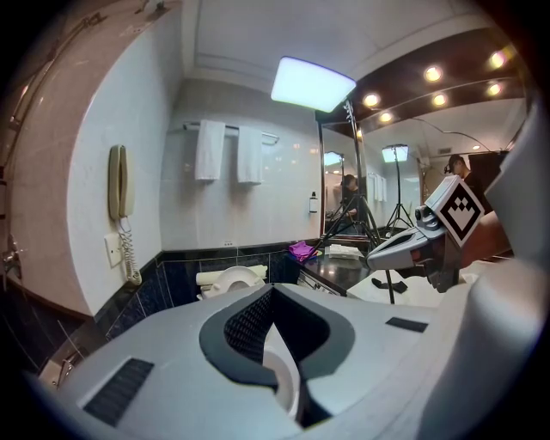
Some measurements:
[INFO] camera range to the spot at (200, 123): 58.3 cm
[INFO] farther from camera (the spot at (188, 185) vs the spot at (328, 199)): the spot at (328, 199)
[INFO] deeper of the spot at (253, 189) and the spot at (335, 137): the spot at (335, 137)
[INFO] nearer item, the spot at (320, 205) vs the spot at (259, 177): the spot at (259, 177)
